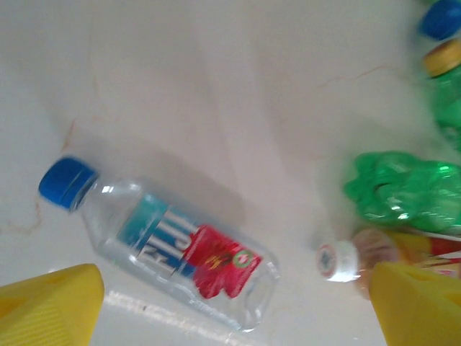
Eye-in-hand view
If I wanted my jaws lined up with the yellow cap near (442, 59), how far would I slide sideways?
Should be 17.4 centimetres to the right.

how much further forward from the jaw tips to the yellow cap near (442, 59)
Estimated 18.4 centimetres.

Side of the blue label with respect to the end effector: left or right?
I'm going with left.

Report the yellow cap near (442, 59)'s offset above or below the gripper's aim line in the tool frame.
Move the gripper 5.6 centimetres up.

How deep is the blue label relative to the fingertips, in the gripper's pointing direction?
Close to 6.6 centimetres.

